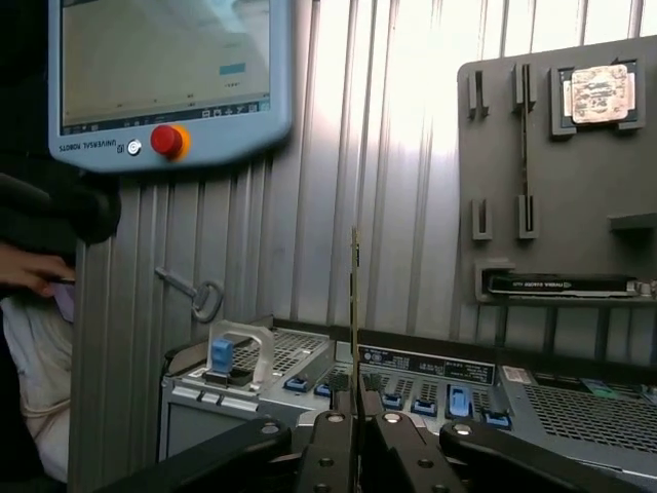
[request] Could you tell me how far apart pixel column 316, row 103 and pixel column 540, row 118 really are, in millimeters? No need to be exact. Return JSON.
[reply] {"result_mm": 205}
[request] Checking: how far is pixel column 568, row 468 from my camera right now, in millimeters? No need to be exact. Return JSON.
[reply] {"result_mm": 83}
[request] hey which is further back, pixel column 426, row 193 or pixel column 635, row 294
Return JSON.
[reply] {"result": "pixel column 426, row 193"}
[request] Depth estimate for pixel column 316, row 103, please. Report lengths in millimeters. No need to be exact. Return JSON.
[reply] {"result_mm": 404}
